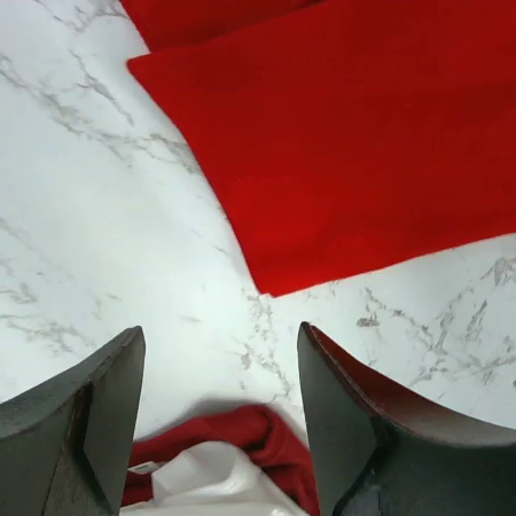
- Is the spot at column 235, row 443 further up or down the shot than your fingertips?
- Down.
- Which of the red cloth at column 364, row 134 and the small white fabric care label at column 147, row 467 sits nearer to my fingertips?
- The red cloth.
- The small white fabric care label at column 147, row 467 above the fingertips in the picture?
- No.
